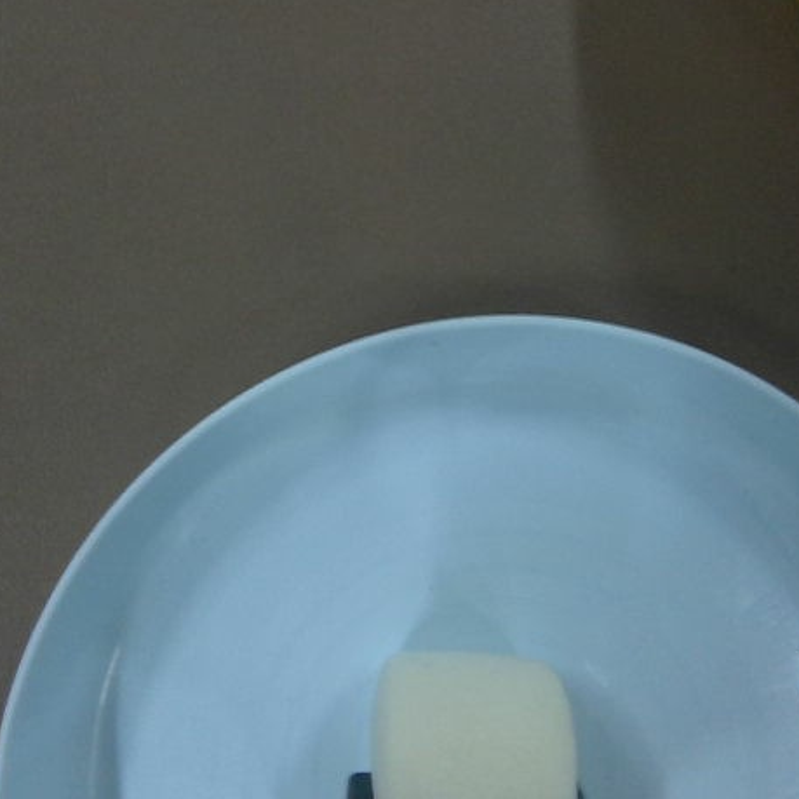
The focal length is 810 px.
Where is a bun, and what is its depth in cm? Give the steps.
Location: (474, 728)
Edges: (376, 725), (571, 725)
Apparent span = 571 - 376 = 195 px
True span ≈ 3.1 cm
Distance from the camera = focal length * true span / apparent span = 810 * 3.1 / 195 = 12.9 cm
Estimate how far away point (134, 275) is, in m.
0.16
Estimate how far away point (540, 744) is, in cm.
12.4
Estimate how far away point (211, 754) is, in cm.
15.9
